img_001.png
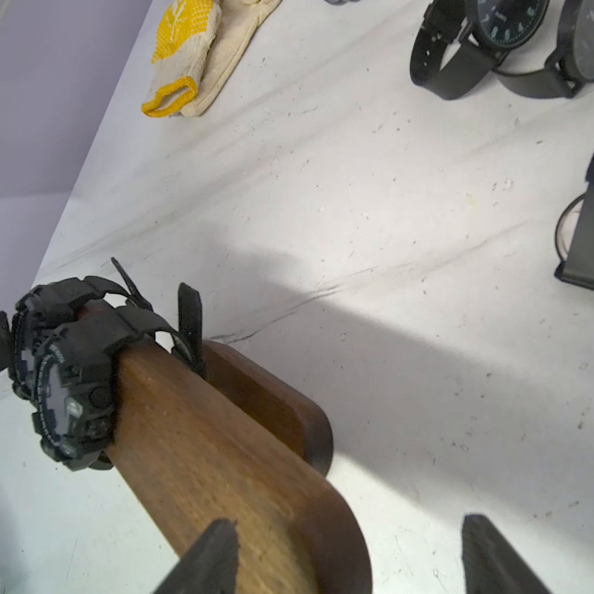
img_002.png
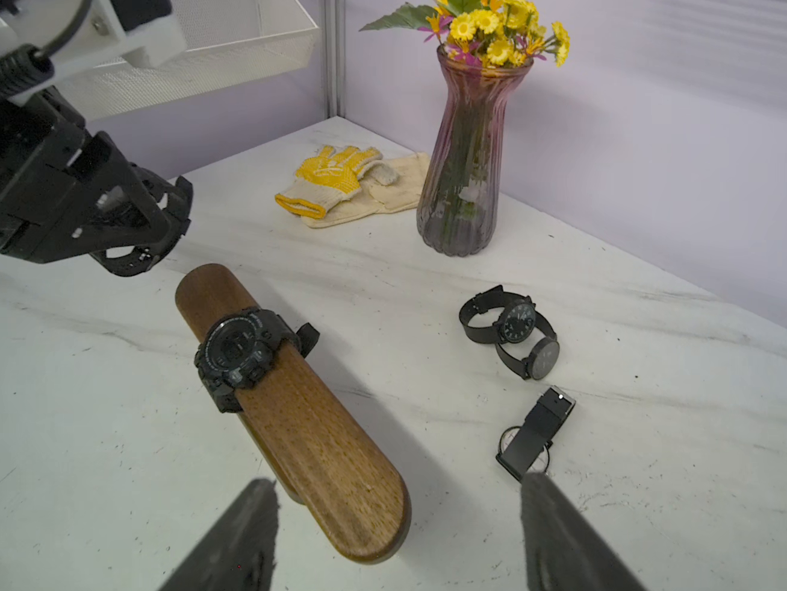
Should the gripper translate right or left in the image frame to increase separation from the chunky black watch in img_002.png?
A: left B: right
B: right
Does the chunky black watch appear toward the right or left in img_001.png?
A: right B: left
A: right
